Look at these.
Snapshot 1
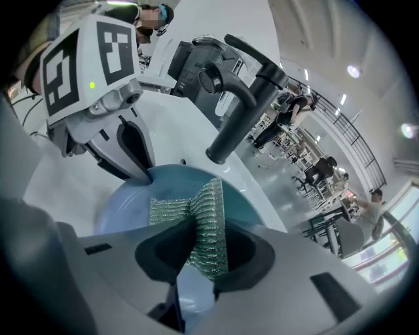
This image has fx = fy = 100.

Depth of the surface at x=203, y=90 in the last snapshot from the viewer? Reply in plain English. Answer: The surface at x=203, y=90 in the last snapshot sits about 880 millimetres away.
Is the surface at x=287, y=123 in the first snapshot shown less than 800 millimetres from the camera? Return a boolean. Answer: false
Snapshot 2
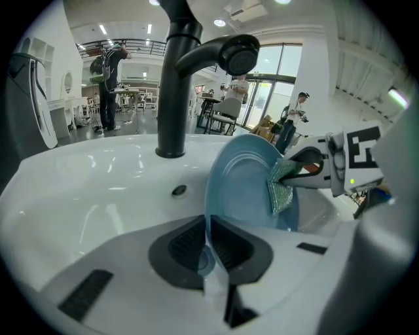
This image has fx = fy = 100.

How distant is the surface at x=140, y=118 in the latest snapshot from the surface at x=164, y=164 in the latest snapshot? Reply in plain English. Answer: About 3214 millimetres.
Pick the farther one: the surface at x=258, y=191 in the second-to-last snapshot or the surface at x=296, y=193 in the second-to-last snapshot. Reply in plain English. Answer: Farther: the surface at x=296, y=193 in the second-to-last snapshot
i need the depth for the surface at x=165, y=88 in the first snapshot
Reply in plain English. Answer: The camera is 543 millimetres from the surface at x=165, y=88 in the first snapshot.
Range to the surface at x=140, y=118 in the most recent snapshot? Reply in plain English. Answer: Roughly 2337 millimetres.
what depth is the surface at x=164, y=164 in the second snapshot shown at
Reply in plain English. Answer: 126 millimetres.
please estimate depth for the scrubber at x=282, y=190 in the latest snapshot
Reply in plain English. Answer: I'd say 174 millimetres.
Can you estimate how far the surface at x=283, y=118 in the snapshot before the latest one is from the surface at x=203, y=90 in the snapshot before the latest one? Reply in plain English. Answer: I get 1368 millimetres.
